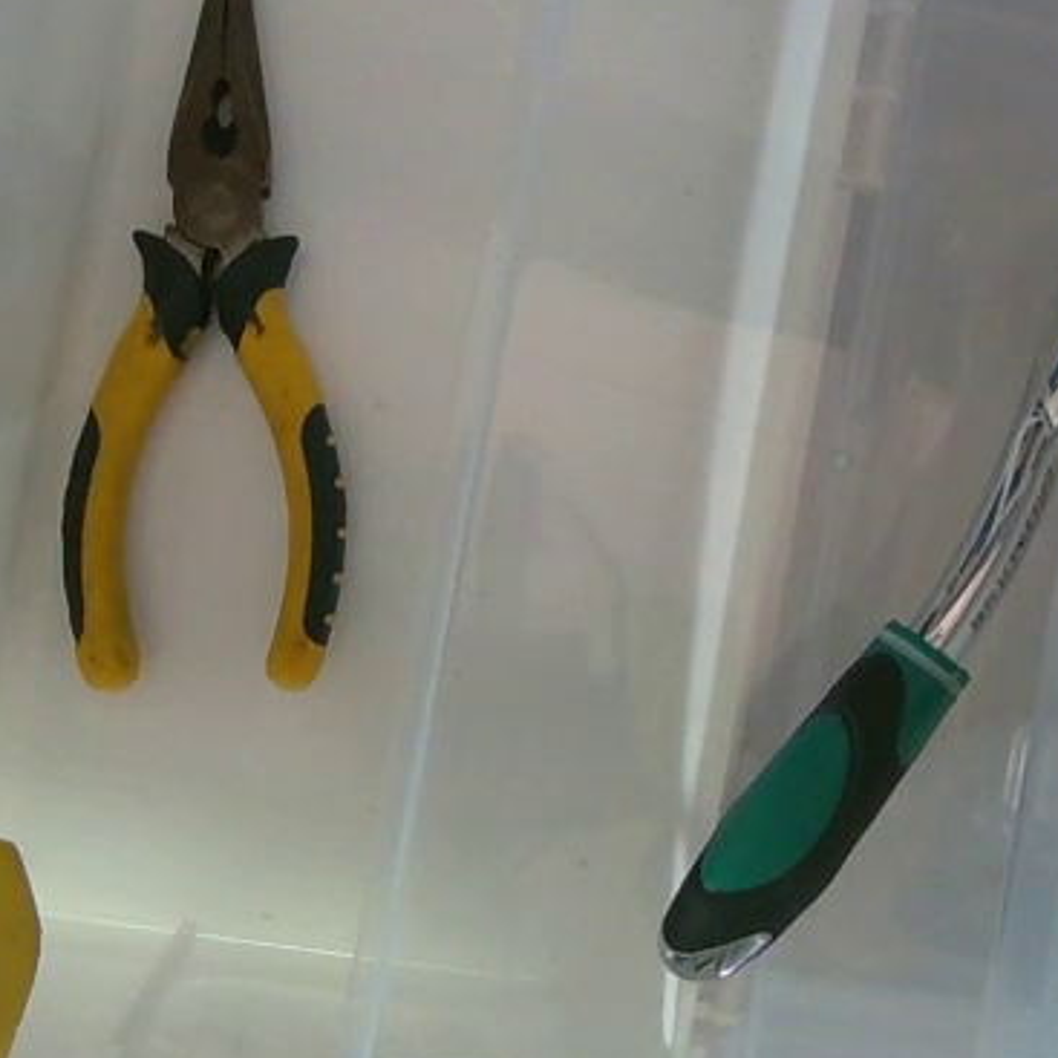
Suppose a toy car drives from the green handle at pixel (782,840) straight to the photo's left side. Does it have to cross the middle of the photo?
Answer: yes
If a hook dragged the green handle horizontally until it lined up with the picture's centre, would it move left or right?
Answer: left
